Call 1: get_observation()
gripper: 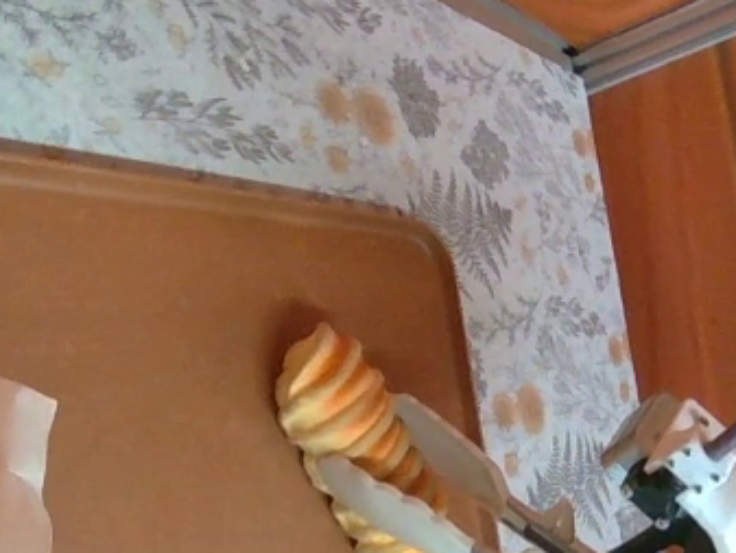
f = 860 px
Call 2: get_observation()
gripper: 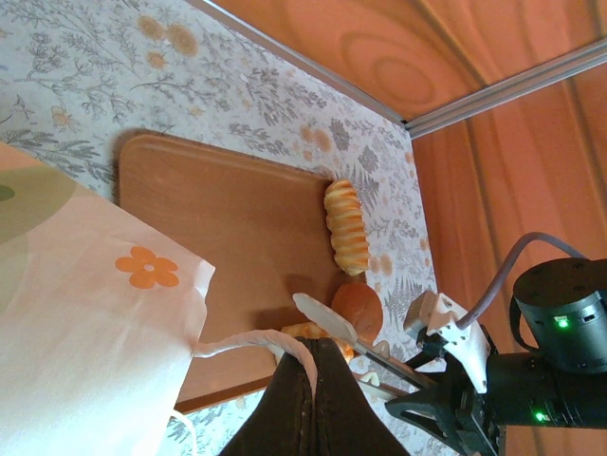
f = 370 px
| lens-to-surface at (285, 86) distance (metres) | 0.572 |
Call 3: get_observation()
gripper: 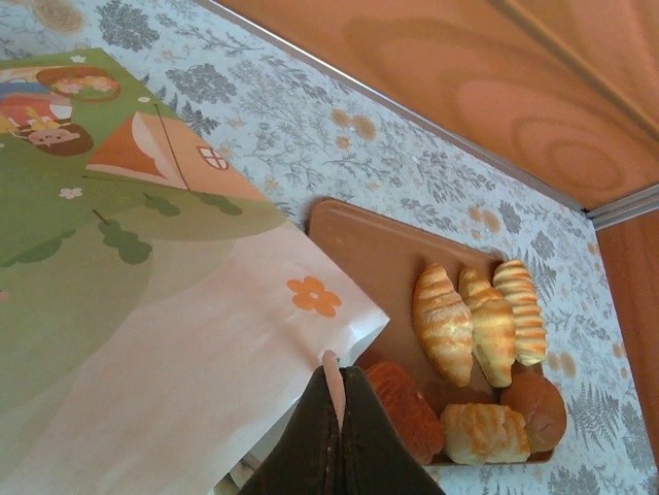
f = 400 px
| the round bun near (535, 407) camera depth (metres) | 0.472 |
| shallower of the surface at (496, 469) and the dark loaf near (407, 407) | dark loaf near (407, 407) |
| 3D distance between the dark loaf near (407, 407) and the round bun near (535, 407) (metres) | 0.198 |
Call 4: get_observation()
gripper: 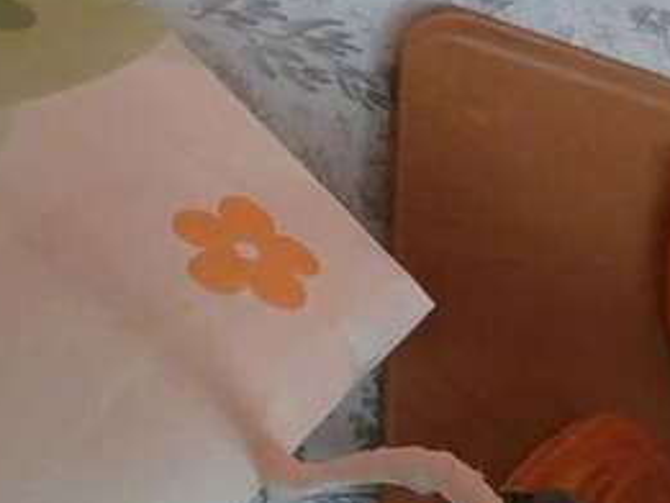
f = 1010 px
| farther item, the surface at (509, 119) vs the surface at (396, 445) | surface at (509, 119) |
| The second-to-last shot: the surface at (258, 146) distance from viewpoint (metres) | 0.445 |
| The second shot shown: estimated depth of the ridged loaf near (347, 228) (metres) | 0.548 |
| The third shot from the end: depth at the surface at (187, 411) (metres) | 0.342 |
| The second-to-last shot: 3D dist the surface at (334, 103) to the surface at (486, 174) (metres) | 0.308 |
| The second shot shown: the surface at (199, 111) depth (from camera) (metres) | 0.439 |
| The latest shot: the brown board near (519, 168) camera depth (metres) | 0.439 |
